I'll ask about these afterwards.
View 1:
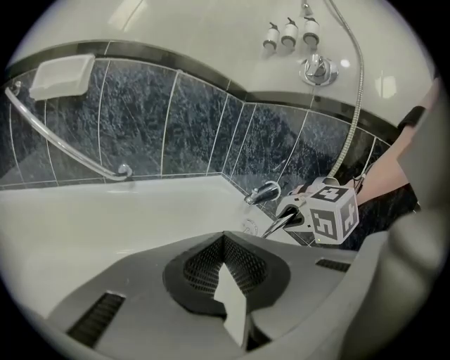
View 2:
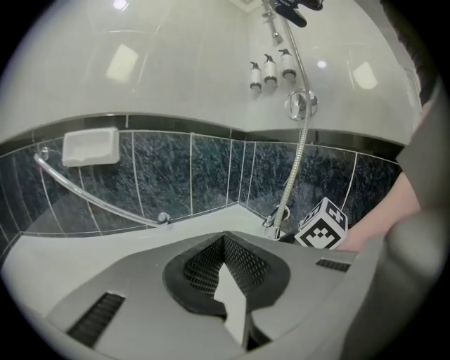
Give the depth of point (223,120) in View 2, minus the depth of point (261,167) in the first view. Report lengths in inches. 2.8in
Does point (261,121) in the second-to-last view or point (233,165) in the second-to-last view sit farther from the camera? Point (233,165) in the second-to-last view
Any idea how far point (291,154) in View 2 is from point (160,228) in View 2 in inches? 27.1in
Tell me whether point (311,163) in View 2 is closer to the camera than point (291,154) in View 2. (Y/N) Y
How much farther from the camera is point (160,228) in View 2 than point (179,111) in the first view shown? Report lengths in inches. 4.2in
